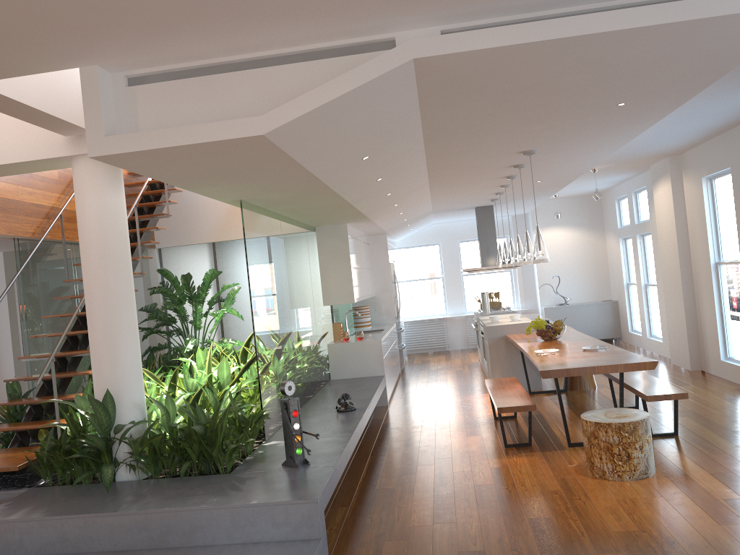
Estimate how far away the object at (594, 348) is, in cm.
585.6
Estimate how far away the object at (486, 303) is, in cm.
980.4
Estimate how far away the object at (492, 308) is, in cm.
1068.7
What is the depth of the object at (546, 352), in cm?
594.9
